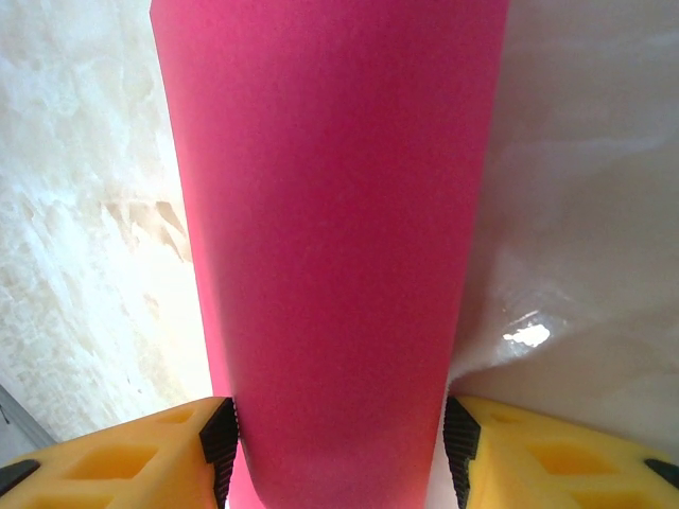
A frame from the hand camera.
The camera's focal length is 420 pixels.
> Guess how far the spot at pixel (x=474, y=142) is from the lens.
I'd estimate 0.064 m.
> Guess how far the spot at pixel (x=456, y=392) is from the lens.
I'd estimate 0.091 m.
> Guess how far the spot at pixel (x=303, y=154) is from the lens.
I'd estimate 0.058 m.
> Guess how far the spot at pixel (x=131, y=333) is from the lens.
I'd estimate 0.190 m.
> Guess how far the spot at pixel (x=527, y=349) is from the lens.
I'd estimate 0.077 m.
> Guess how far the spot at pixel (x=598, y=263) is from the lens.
I'd estimate 0.065 m.
